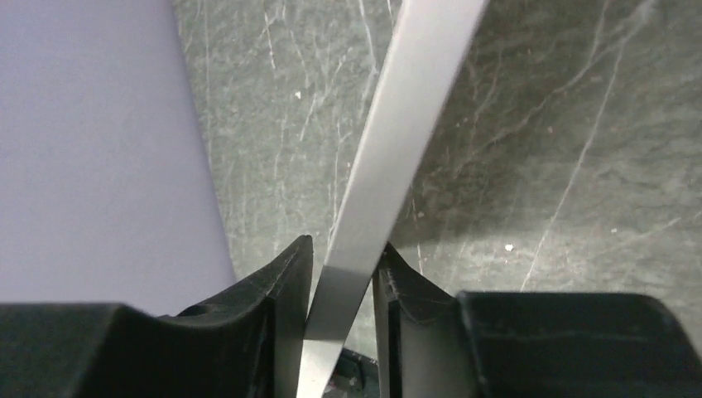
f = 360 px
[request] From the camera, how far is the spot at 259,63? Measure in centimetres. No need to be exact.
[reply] 58 cm
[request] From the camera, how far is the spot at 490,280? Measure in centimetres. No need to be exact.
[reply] 42 cm
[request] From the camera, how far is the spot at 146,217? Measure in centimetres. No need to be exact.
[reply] 70 cm
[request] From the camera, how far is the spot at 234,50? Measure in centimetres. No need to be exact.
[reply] 62 cm
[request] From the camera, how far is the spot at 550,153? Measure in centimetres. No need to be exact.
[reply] 34 cm
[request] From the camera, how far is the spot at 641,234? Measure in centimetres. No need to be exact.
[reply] 31 cm
